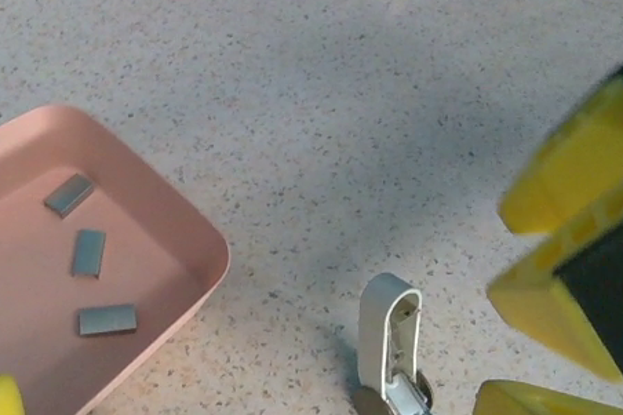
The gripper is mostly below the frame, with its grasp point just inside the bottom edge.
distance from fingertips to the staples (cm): 19.2
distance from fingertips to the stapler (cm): 17.5
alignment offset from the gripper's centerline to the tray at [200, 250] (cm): left by 2.3 and down by 6.5
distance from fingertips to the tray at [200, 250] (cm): 17.3
